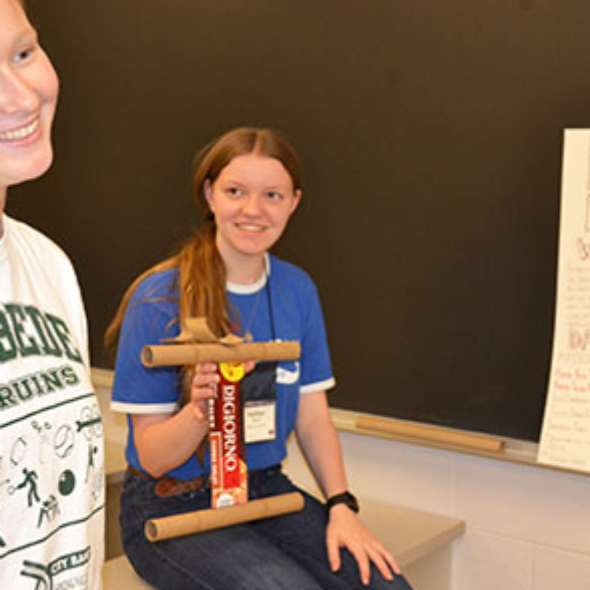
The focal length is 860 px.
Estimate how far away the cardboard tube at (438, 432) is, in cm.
227.1
